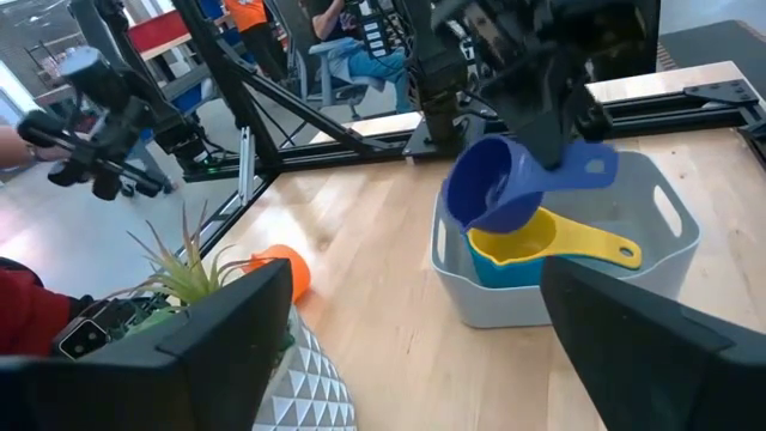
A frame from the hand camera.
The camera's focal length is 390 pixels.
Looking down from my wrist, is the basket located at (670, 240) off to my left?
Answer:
No
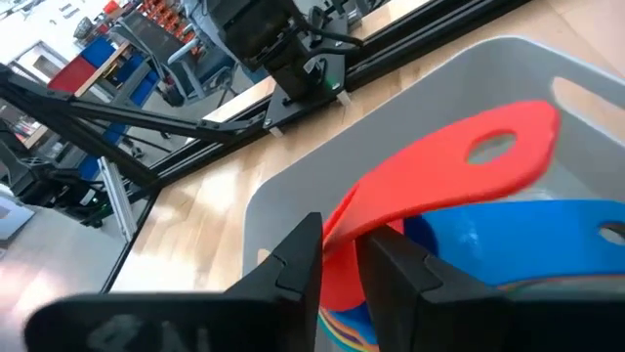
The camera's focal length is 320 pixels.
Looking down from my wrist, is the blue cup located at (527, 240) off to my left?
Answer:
No
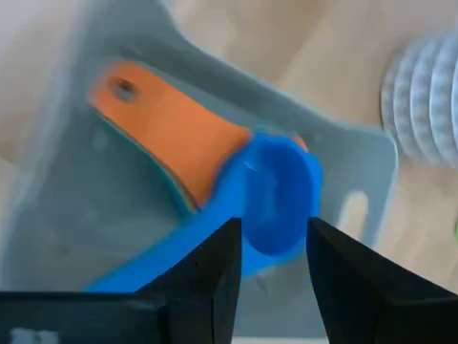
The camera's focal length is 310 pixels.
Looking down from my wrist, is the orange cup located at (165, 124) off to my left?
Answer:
Yes
